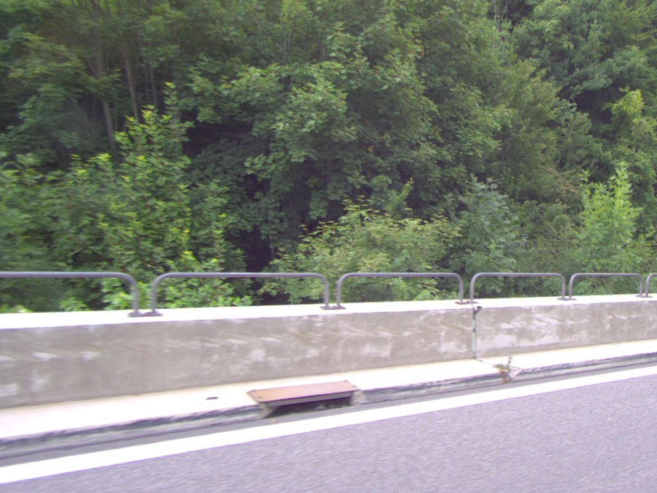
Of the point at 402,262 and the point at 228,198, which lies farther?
the point at 228,198

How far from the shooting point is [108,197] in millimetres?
11201

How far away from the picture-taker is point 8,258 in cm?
812

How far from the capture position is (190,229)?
38.4ft

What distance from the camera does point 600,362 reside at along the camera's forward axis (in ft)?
22.1

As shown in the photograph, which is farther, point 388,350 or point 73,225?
point 73,225

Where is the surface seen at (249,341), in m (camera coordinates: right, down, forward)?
(-0.81, 0.97, 5.39)

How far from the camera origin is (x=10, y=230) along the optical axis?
8.15 metres

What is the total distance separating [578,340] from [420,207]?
768 centimetres

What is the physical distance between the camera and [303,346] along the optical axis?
220 inches

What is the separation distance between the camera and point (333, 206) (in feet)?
51.9

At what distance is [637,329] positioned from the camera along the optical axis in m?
8.11

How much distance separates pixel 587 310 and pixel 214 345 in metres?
5.77

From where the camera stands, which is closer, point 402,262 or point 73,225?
point 402,262

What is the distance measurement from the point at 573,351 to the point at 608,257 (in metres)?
7.21

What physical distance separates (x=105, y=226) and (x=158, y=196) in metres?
1.42

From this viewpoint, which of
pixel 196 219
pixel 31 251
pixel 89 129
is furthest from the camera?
pixel 89 129

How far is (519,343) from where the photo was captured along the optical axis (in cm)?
696

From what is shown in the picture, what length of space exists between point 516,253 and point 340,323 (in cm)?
1043

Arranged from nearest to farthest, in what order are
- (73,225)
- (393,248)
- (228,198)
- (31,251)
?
(31,251), (393,248), (73,225), (228,198)

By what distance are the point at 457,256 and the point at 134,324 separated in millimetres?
10533

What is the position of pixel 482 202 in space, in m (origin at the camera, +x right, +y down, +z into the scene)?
(4.30, -1.17, 13.64)

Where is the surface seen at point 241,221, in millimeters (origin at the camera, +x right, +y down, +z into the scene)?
(-2184, -617, 13140)
